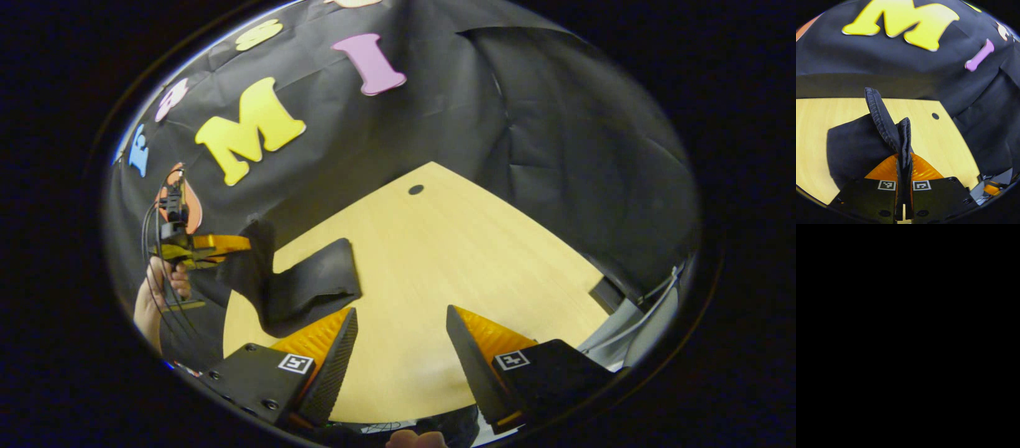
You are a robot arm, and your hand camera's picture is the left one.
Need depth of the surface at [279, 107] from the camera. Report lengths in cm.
The distance between the lens and the surface at [279, 107] is 43.6 centimetres.

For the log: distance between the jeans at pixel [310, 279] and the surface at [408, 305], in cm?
The vector from the jeans at pixel [310, 279] to the surface at [408, 305] has a length of 26.5 centimetres.

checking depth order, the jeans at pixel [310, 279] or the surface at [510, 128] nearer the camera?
Of the jeans at pixel [310, 279] and the surface at [510, 128], the shallower in depth is the jeans at pixel [310, 279].

